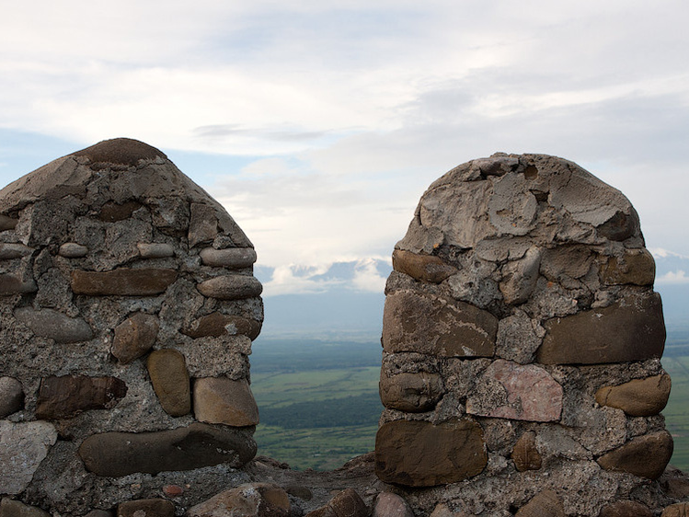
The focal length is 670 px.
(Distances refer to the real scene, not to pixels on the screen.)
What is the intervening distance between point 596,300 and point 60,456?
2.82 meters

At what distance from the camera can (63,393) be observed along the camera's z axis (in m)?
3.35

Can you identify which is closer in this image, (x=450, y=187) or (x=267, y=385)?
(x=450, y=187)

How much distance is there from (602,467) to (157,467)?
2227 mm

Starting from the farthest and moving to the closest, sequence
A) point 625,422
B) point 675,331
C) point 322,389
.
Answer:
point 675,331 → point 322,389 → point 625,422

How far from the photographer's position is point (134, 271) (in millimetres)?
3431

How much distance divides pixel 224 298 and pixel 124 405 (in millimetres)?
747

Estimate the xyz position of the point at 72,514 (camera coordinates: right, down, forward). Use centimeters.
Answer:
(-135, 127, 328)

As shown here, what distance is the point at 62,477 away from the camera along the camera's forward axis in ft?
10.9

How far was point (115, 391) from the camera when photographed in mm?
3404

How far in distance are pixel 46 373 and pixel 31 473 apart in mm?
486

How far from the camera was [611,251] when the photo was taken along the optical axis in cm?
339

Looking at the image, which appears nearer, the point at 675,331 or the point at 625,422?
the point at 625,422

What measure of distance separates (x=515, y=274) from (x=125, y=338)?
201cm

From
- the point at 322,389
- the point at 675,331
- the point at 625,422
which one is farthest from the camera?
the point at 675,331

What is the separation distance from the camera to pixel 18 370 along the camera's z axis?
3357mm

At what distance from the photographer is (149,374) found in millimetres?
3453

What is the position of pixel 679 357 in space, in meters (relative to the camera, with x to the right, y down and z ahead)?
(20.06, 5.93, 40.57)

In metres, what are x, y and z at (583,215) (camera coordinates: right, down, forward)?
(1.20, -0.22, 3.40)

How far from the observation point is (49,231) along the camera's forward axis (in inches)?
134

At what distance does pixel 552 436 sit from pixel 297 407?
65.8 feet

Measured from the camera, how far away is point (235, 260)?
11.5ft
